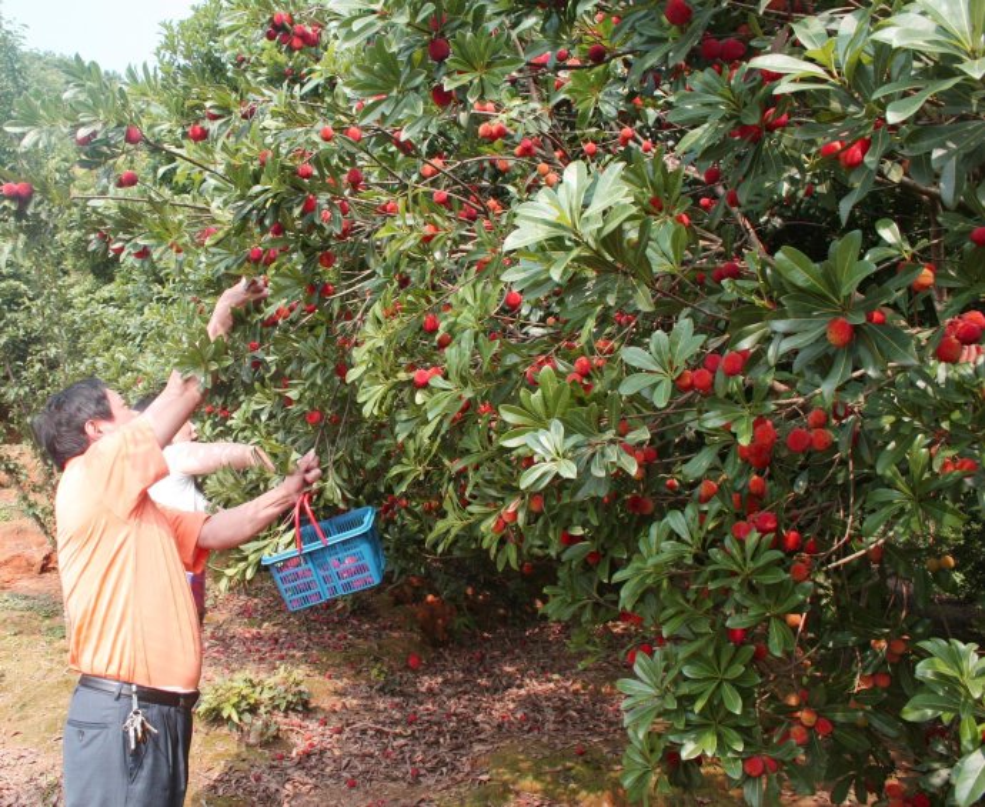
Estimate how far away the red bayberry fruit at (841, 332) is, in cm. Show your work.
Endpoints: (840, 317), (840, 348)
Real size ≈ 5.4 cm
Size in the image = 348 − 317 = 31 px
Focal length ≈ 840 px
Distance = focal length × real size ÷ size in the image = 840 × 5.4 ÷ 31 = 146.3 cm
